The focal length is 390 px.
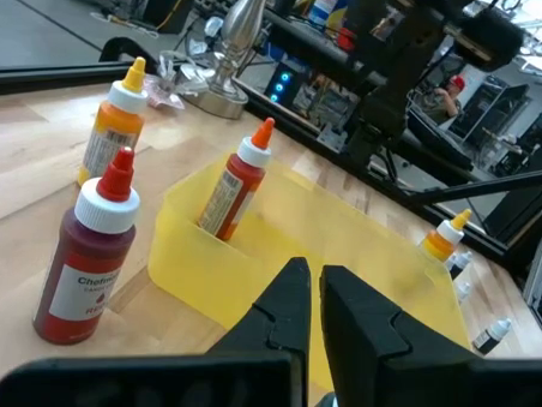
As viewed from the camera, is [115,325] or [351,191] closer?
[115,325]

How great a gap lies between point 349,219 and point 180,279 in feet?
0.686

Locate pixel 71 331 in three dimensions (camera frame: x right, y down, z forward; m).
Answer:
(-0.113, 0.073, 0.221)

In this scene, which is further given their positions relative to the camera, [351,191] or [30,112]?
[351,191]

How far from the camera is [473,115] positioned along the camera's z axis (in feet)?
14.068

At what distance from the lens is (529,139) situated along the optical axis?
13.429ft

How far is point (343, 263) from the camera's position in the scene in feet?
1.454

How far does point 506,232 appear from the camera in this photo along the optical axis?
81.8 cm

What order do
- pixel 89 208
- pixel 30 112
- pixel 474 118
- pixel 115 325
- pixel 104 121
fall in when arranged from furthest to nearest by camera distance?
pixel 474 118 > pixel 30 112 > pixel 104 121 > pixel 115 325 > pixel 89 208

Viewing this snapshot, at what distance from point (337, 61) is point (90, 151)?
2.670ft

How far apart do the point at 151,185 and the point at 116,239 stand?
227 mm

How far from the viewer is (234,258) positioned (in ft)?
0.871

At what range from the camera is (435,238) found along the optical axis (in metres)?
0.453

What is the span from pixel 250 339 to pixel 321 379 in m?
0.226

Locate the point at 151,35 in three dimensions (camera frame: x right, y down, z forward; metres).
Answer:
(-1.161, -1.636, 3.832)

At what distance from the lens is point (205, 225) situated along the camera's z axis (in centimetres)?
36.8

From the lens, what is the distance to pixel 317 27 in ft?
4.475

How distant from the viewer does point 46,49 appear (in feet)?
9.065

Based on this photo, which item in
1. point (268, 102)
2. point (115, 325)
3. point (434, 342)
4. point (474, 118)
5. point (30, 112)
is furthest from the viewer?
point (474, 118)

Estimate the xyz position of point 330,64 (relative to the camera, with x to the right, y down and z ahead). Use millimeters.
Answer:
(156, -364, 1017)

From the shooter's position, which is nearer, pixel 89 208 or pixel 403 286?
pixel 89 208

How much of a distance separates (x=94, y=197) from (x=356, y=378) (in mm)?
160

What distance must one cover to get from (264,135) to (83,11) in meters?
4.246
